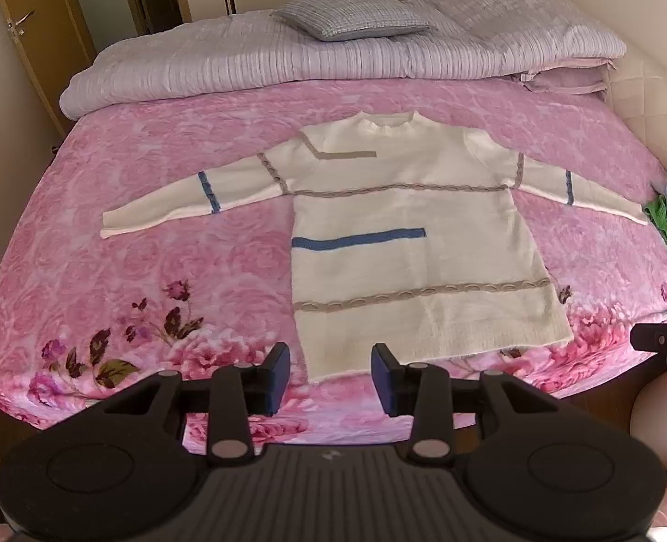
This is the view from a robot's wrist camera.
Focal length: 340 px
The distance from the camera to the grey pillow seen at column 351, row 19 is 0.78 m.
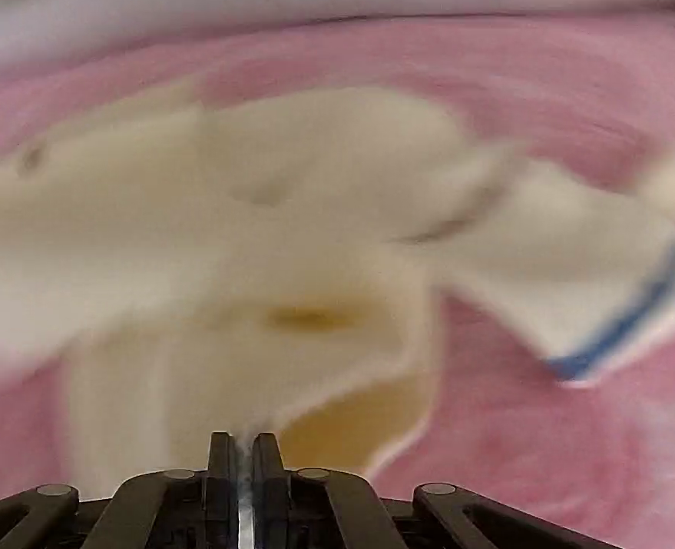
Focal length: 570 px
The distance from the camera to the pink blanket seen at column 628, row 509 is 0.21 m.
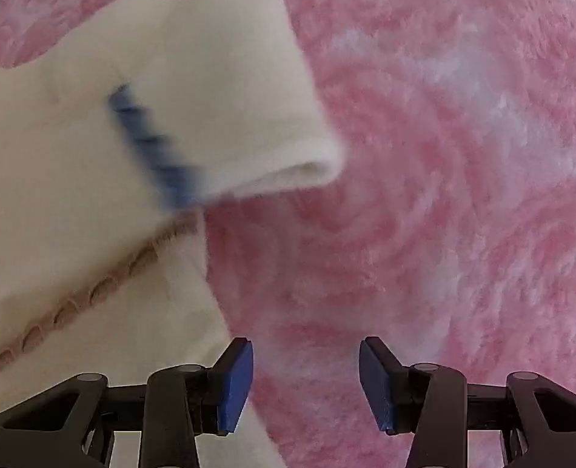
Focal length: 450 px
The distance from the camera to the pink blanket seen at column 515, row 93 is 0.17 m.
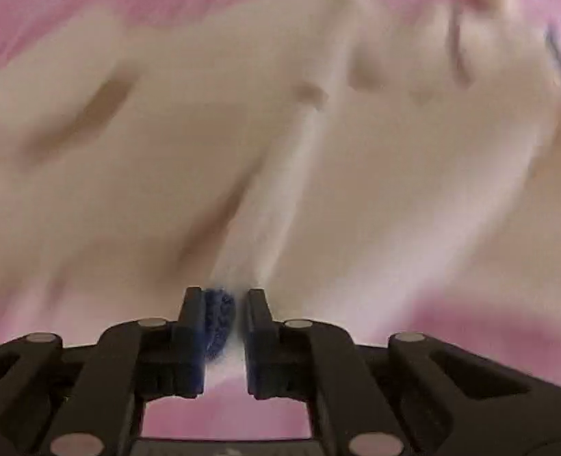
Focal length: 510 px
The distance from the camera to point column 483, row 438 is 0.07 m.
